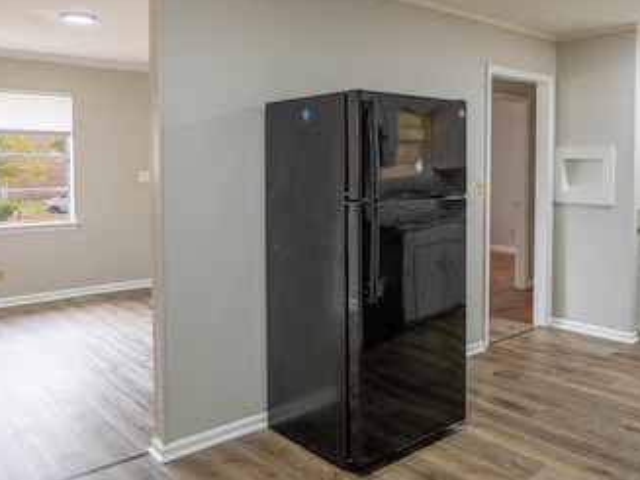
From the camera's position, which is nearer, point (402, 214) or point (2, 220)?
point (402, 214)

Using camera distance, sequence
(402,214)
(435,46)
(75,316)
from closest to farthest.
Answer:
(402,214) → (435,46) → (75,316)

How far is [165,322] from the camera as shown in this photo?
120 inches

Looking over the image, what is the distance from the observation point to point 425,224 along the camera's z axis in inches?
114

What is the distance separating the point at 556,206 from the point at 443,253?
2.22 m

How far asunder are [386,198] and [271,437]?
142 cm

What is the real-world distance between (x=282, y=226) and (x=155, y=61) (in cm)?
97

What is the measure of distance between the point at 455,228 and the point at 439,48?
4.90 feet

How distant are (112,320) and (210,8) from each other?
3.58 metres

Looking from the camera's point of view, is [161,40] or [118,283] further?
[118,283]

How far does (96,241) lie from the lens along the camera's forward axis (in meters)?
6.88

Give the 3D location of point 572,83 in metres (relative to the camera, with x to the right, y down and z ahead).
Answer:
(2.02, -1.25, 4.55)

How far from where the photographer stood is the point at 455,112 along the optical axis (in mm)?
2952

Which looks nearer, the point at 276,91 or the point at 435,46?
the point at 276,91

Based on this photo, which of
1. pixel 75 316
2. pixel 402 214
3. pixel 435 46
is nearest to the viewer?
pixel 402 214

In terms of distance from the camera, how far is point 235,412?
331 centimetres

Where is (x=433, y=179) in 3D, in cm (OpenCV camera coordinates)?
(56, -30, 291)

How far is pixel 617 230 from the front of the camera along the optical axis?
4.33m

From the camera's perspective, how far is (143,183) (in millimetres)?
7069

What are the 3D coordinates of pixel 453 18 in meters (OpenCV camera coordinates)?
(0.90, -1.50, 3.95)

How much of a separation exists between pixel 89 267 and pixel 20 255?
63 cm

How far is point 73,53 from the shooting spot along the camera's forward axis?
6.29 meters

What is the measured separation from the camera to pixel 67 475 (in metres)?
3.11
